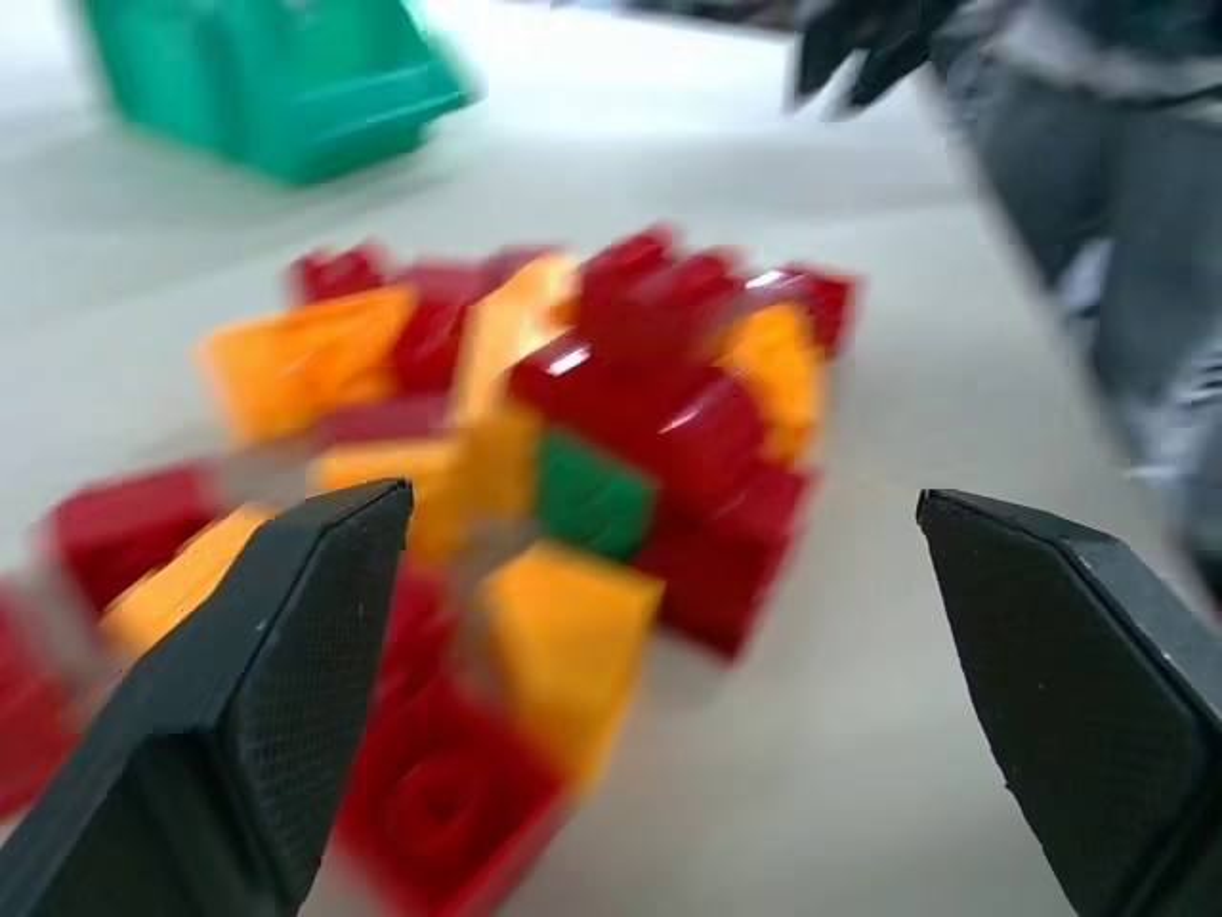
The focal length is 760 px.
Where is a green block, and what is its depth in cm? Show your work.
Position in the image: (594, 497)
Edges: (536, 473), (645, 528)
Span in the image = √((645 - 536)² + (528 - 473)²) = 122 px
True span ≈ 2.9 cm
Depth = focal length · true span / span in the image = 760 · 2.9 / 122 = 18.1 cm
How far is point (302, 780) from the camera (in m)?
0.067
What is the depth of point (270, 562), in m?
0.071
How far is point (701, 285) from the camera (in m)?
0.166
